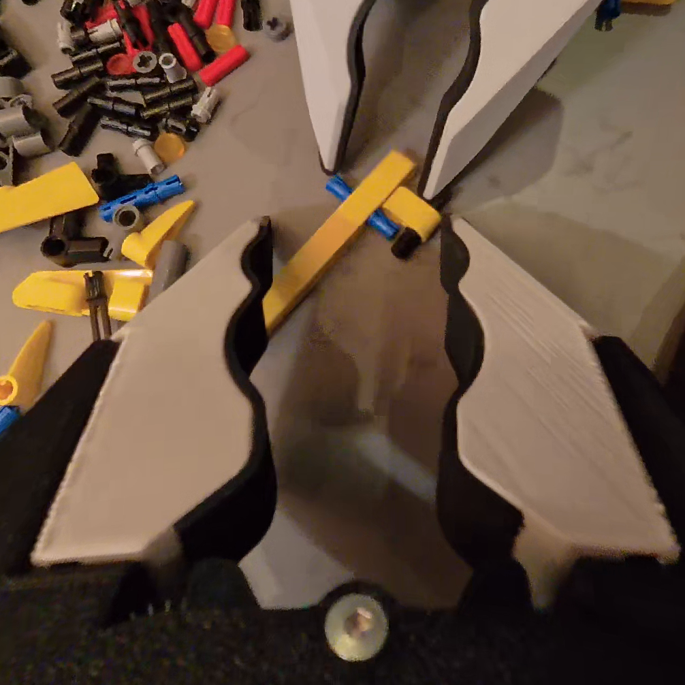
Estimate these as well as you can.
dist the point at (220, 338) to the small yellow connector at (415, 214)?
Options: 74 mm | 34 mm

74 mm

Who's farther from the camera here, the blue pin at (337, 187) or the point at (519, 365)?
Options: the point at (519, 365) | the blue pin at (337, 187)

the blue pin at (337, 187)

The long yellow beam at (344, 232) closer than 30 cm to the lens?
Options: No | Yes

Yes

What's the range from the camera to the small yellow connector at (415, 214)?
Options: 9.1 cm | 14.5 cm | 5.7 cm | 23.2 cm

14.5 cm

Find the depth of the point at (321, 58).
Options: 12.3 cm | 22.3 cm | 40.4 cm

12.3 cm

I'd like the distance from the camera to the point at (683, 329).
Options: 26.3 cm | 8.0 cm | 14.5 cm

14.5 cm

